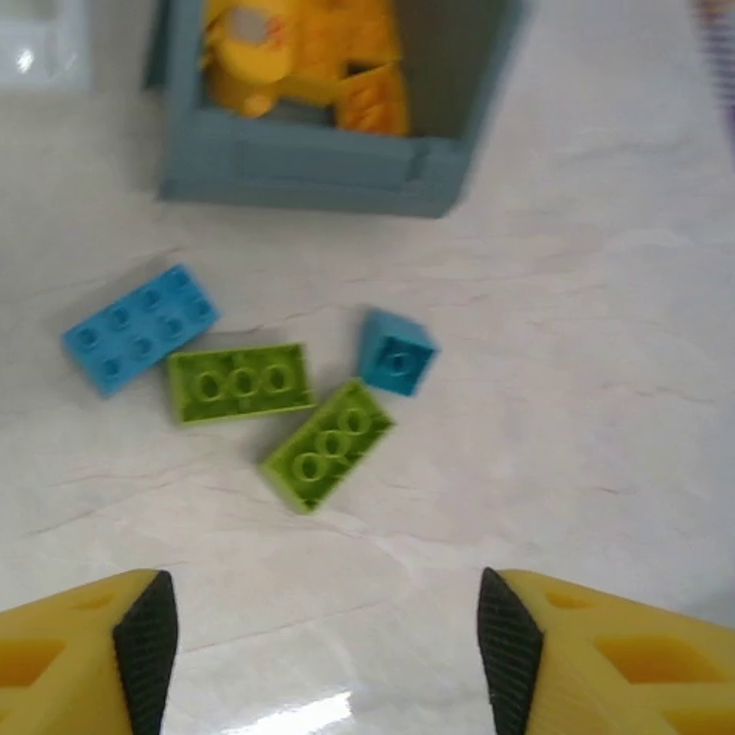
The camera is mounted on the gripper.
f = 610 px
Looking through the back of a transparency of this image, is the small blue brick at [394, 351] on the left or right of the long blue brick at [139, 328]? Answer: Left
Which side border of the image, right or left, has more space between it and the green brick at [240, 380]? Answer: Right
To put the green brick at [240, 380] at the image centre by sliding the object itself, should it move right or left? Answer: Right
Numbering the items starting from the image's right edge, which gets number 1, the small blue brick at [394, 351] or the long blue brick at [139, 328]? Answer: The small blue brick
